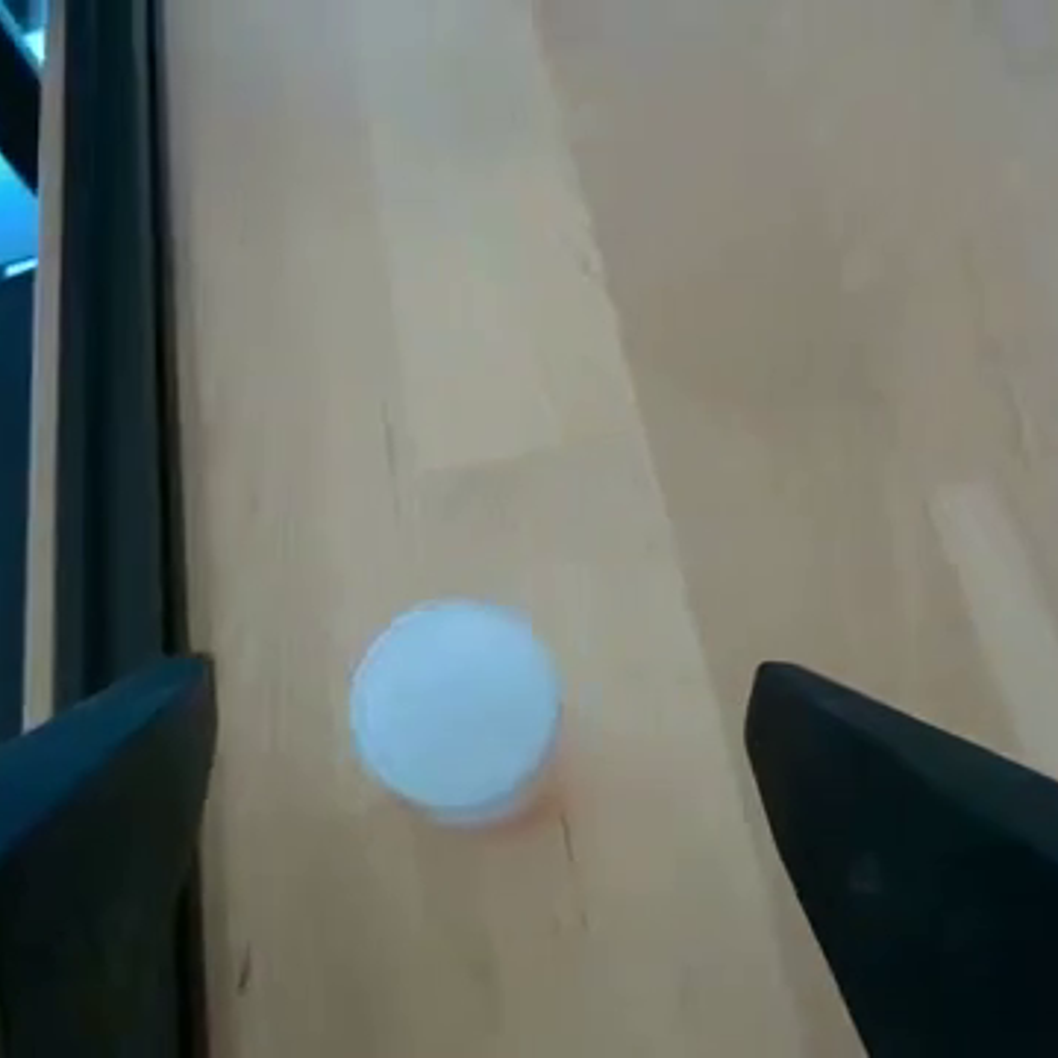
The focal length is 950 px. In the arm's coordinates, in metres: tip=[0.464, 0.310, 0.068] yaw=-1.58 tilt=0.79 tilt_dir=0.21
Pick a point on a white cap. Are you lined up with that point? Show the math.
White cap: pixel (459, 706)
Going straight down, the gripper lands at: (494, 718)
Error right in the picture ≈ -0.004 m
Error up in the picture ≈ 0.001 m
Picture right, in the arm's axes = (cos(yaw), sin(yaw)) = (cos(-1.58), sin(-1.58)) = (-0.009, -1.000)
Picture up, in the arm's axes = (-sin(yaw), cos(yaw)) = (1.000, -0.009)
Move = error right * picture right + error up * picture up = -0.004 * (-0.009, -1.000) + 0.001 * (1.000, -0.009) = (0.001, 0.004) m
New position = tip + move = (0.464, 0.310) + (0.001, 0.004) = (0.465, 0.314) m
Distance to move = sqrt(0.001^2 + 0.004^2) = 0.004 m
Lined up (within 0.02 m)? 0.004 < 0.02, so yes
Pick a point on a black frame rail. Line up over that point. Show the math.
Black frame rail: pixel (104, 442)
Going straight down, the gripper lands at: (494, 718)
Error right in the picture ≈ -0.082 m
Error up in the picture ≈ 0.070 m
Picture right, in the arm's axes = (cos(yaw), sin(yaw)) = (cos(-1.58), sin(-1.58)) = (-0.009, -1.000)
Picture up, in the arm's axes = (-sin(yaw), cos(yaw)) = (1.000, -0.009)
Move = error right * picture right + error up * picture up = -0.082 * (-0.009, -1.000) + 0.070 * (1.000, -0.009) = (0.071, 0.081) m
New position = tip + move = (0.464, 0.310) + (0.071, 0.081) = (0.535, 0.391) m
Distance to move = sqrt(0.071^2 + 0.081^2) = 0.108 m
Lined up to begin with (within 0.02 m)? 0.108 >= 0.02, so no
